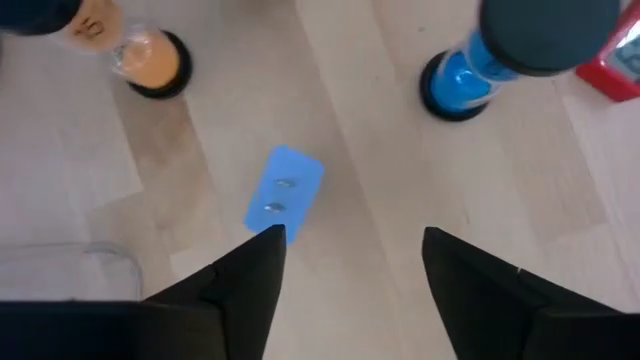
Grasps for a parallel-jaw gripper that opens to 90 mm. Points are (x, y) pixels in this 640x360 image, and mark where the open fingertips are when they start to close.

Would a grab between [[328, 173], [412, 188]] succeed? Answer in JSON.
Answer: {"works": false, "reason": "finger_hits_object"}

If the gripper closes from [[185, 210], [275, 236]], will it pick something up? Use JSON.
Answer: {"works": false, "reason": "slips"}

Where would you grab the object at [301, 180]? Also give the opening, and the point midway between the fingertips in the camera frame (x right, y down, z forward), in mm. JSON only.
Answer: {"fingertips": [[254, 176], [332, 211]], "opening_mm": 50, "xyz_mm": [-17, 6, 189]}

